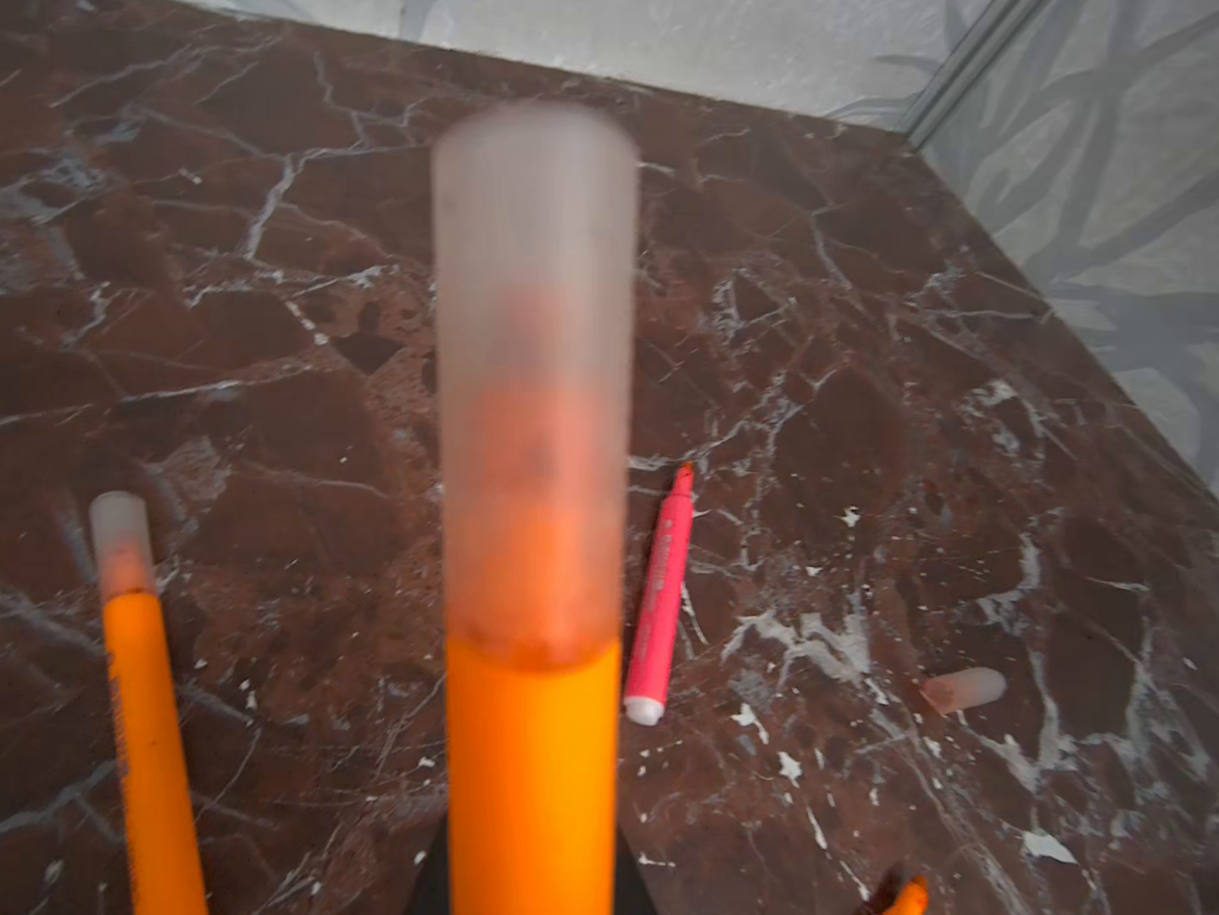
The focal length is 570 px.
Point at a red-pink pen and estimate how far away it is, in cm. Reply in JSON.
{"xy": [664, 587], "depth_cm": 24.1}
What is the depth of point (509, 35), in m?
0.465
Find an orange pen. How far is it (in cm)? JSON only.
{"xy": [160, 834], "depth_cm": 15.4}
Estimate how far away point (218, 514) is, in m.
0.212
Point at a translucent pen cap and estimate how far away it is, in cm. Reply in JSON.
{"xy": [121, 538], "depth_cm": 18.8}
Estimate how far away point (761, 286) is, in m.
0.402
